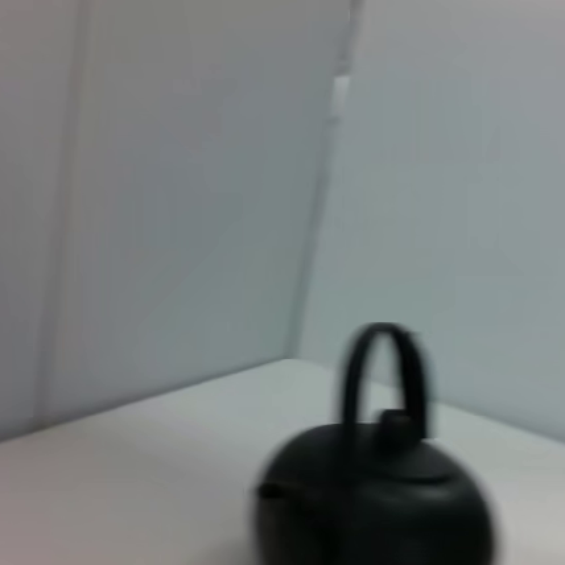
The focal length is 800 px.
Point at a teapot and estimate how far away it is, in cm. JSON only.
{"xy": [371, 544], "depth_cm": 38.2}
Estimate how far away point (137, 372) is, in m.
0.70
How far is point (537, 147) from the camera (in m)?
0.80
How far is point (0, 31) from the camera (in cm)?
48.7
